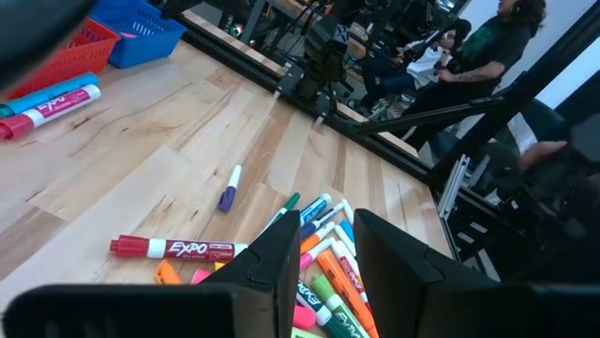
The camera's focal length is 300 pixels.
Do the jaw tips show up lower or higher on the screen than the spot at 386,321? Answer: Higher.
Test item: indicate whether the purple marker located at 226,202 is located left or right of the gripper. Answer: left
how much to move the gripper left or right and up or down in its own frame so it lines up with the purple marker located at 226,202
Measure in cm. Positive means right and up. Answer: (-9.8, -9.7)
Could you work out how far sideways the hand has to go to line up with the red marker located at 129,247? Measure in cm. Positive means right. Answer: -15.5
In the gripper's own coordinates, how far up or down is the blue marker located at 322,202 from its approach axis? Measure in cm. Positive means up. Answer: -13.3
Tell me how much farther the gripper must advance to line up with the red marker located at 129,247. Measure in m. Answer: 0.119
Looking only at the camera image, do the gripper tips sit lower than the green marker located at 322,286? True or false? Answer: False.
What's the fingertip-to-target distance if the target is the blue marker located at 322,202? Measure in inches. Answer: 12.7
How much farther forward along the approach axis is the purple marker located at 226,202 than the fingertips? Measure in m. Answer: 0.221
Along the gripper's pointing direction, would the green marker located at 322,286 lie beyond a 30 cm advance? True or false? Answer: False.
